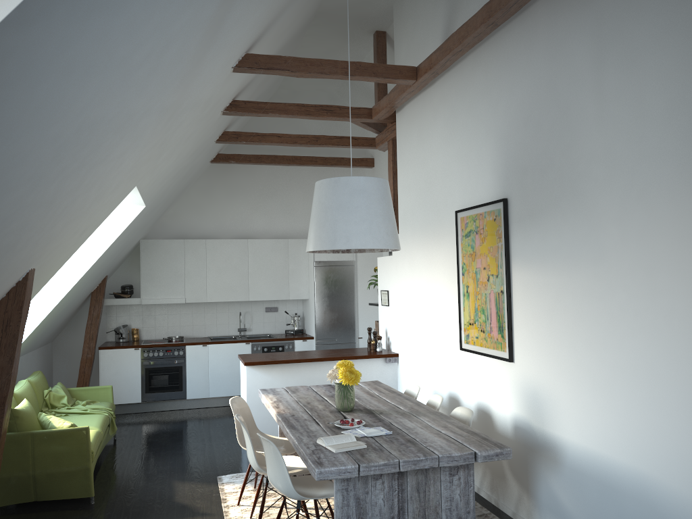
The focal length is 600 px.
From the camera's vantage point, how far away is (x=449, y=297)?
5309mm

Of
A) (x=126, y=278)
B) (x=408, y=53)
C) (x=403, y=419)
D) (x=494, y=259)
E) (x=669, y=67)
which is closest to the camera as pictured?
(x=669, y=67)

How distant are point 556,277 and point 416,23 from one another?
11.0ft

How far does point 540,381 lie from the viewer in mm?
3980

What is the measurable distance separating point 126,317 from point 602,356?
7.10 meters

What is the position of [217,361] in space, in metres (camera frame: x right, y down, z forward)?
(-1.79, 1.41, 8.33)

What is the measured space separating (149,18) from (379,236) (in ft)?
6.85

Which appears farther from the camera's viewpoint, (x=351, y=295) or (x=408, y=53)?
(x=351, y=295)

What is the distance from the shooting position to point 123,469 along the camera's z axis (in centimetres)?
565

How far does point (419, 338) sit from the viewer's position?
236 inches

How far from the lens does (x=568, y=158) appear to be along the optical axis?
3.66 metres

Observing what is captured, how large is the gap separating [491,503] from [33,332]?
4811 mm

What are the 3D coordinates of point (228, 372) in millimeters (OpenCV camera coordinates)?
(-1637, 1581, 8368)

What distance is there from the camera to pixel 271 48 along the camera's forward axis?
5.94 metres

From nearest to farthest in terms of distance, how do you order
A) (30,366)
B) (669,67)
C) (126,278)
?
(669,67) < (30,366) < (126,278)

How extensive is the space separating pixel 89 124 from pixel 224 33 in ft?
4.37

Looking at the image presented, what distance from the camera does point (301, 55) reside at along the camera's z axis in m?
8.04

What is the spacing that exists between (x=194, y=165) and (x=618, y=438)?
5855 millimetres

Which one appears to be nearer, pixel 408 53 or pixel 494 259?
pixel 494 259

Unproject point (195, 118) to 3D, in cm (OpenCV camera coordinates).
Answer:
(-130, -122, 520)

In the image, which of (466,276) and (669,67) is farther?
(466,276)

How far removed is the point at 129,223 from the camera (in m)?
6.47

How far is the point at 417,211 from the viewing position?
6.01 meters
